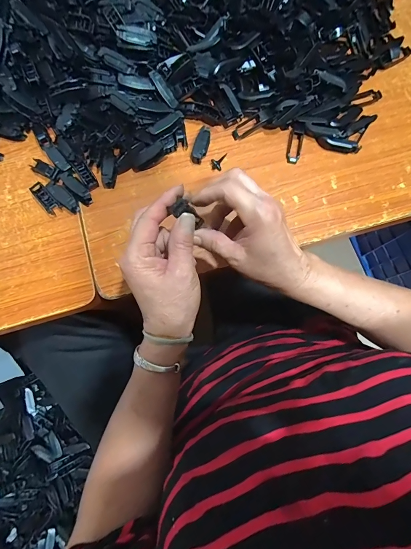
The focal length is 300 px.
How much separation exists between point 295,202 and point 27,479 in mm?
723

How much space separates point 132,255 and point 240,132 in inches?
10.12

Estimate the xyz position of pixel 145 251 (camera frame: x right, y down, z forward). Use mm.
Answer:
(-53, -20, 265)

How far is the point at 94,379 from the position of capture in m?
0.46

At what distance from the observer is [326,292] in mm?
295

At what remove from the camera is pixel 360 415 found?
0.22 metres

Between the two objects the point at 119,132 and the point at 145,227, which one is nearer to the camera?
the point at 145,227

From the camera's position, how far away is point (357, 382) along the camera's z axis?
9.22 inches

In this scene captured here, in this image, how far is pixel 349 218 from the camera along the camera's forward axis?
389mm

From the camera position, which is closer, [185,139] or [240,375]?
[240,375]

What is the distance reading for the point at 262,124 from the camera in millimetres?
406

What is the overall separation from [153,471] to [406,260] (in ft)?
2.65

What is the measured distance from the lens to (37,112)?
381 millimetres

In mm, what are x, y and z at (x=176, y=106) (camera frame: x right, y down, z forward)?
(-38, -220, 390)

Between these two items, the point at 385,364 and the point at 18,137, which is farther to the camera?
the point at 18,137

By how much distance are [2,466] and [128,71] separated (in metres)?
0.74

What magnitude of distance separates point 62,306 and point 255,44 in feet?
1.35

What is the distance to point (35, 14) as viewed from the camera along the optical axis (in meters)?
0.38

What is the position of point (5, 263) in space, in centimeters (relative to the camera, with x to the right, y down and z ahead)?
(-25.2, -1.4, 37.5)

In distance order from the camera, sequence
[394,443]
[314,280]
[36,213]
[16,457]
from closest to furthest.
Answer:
[394,443], [314,280], [36,213], [16,457]

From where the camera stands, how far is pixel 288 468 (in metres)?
0.20

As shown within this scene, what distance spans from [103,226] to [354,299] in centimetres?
30.8

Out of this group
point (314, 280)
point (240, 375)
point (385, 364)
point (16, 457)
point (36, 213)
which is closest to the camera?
point (385, 364)
